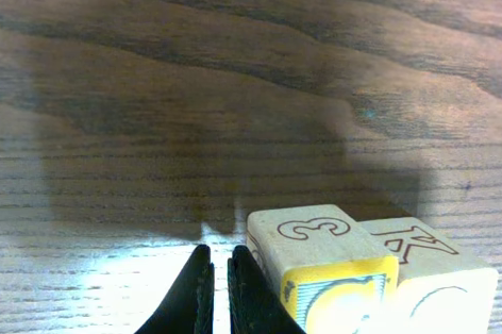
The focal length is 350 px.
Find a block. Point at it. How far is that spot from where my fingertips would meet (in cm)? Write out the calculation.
Where the fingertips would meet: at (214, 265), depth ≈ 9.5 cm
Block: at (330, 268), depth ≈ 7.7 cm
Ahead = object depth − fingertip depth = 7.7 − 9.5 = -1.8 cm
Right of the fingertips ≈ 2.6 cm
Down from the fingertips ≈ -0.6 cm
Total distance = √(ahead² + right² + down²) = √((-1.8)² + 2.6² + (-0.6)²) = 3.2 cm
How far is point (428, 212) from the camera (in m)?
0.117
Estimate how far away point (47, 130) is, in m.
0.089
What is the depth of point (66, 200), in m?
0.094
